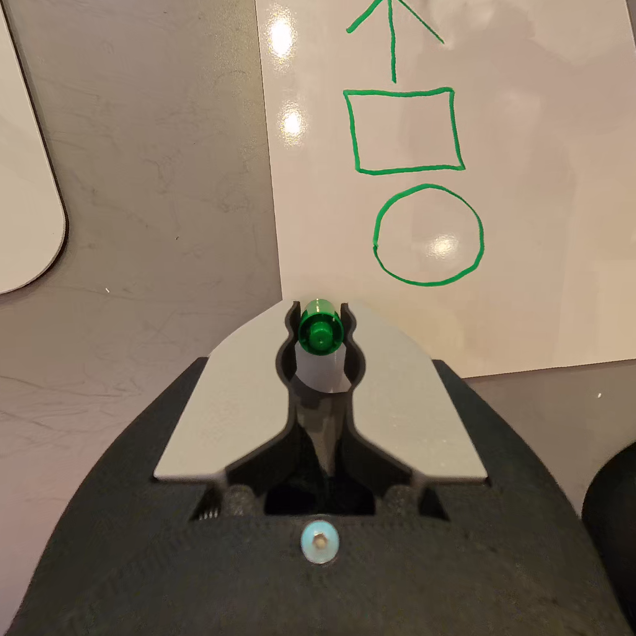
(1) Straight-line distance, pixel (x=114, y=425) to pixel (x=343, y=88)?
[a] 19.8 centimeters
[b] 10.3 centimeters
[c] 38.0 centimeters
Solution: [a] 19.8 centimeters
(2) From the camera's point of view, is pixel (x=114, y=425) or pixel (x=123, y=523) farther away?
[a] pixel (x=114, y=425)
[b] pixel (x=123, y=523)
Solution: [a] pixel (x=114, y=425)
(3) Work out how far pixel (x=250, y=467) is from pixel (x=586, y=524).
[a] 36.3 centimeters
[b] 4.8 centimeters
[c] 18.5 centimeters
[d] 9.4 centimeters
Solution: [c] 18.5 centimeters
(4) Which is nearer to the camera, would you say: pixel (x=586, y=524) or pixel (x=250, y=467)?
[a] pixel (x=586, y=524)
[b] pixel (x=250, y=467)
Solution: [b] pixel (x=250, y=467)
(5) Let me check the distance from pixel (x=256, y=392) to pixel (x=123, y=523).
[a] 3.7 centimeters
[b] 0.8 centimeters
[c] 1.8 centimeters
[d] 7.7 centimeters
Solution: [a] 3.7 centimeters
